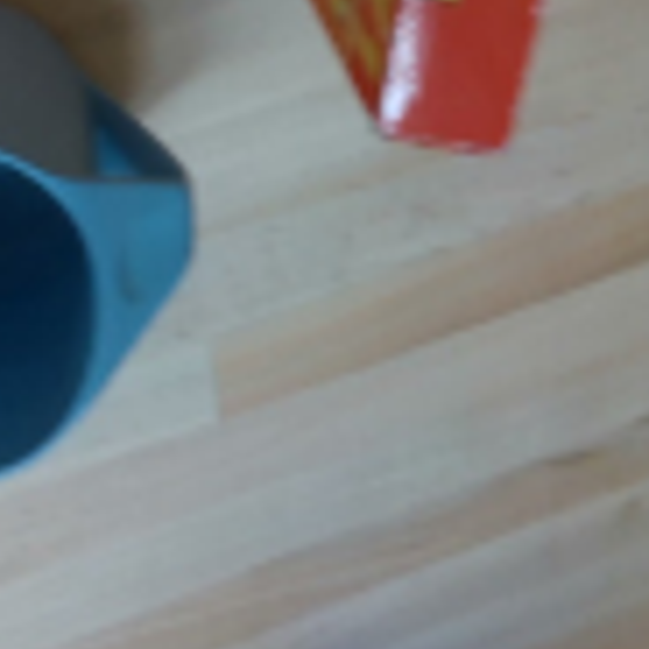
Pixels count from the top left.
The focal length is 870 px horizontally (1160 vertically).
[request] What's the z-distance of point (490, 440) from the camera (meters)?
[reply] 0.471 meters
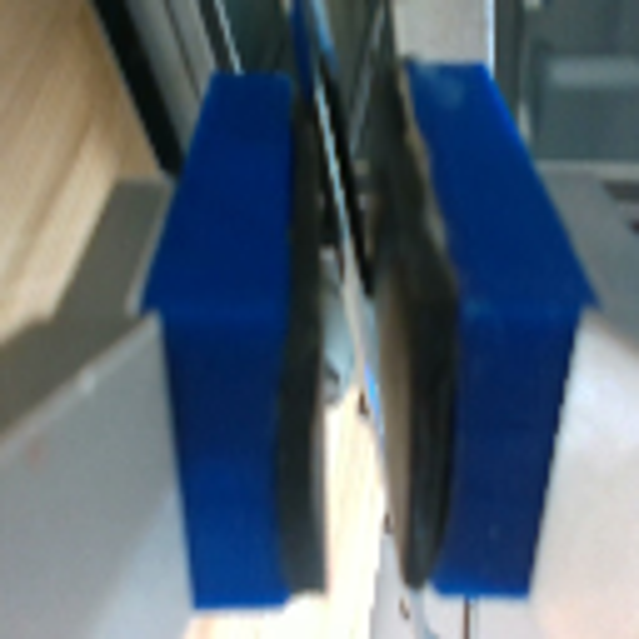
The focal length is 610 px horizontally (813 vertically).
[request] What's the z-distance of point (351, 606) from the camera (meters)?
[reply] 0.530 meters
